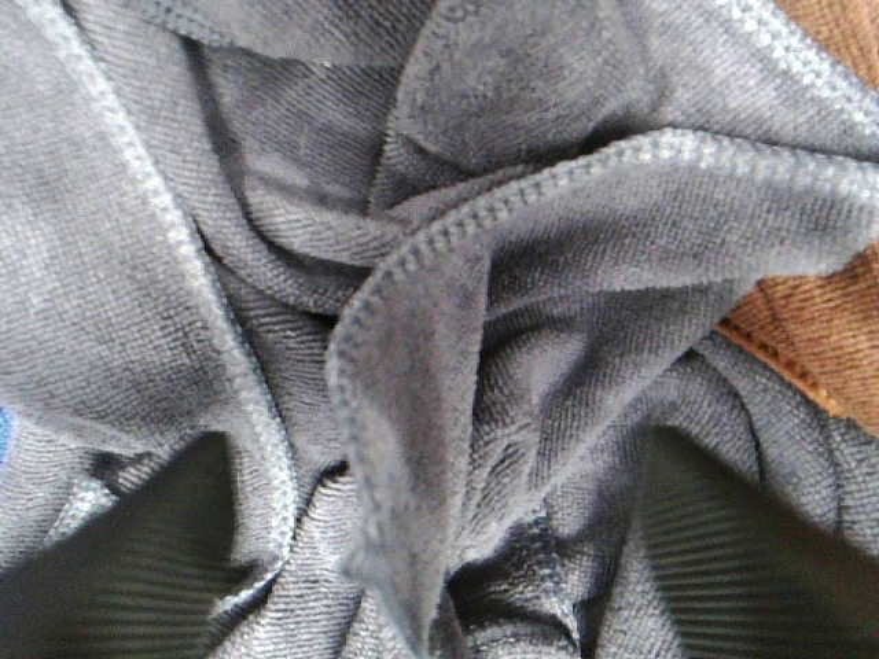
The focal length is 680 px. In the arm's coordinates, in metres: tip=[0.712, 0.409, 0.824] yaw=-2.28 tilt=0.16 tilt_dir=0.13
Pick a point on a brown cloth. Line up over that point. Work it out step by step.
Brown cloth: pixel (811, 326)
Going straight down, the gripper lands at: (438, 467)
Error right in the picture ≈ 0.069 m
Error up in the picture ≈ 0.025 m
Picture right, in the arm's axes = (cos(yaw), sin(yaw)) = (cos(-2.28), sin(-2.28)) = (-0.651, -0.759)
Picture up, in the arm's axes = (-sin(yaw), cos(yaw)) = (0.759, -0.651)
Move = error right × picture right + error up × picture up = 0.069 × (-0.651, -0.759) + 0.025 × (0.759, -0.651) = (-0.026, -0.069) m
Goal = tip + move = (0.712, 0.409) + (-0.026, -0.069) = (0.686, 0.340) m
Distance to move = √((-0.026)² + (-0.069)²) = 0.074 m
Lined up before moving (within 0.02 m)? 0.074 ≥ 0.02, so no
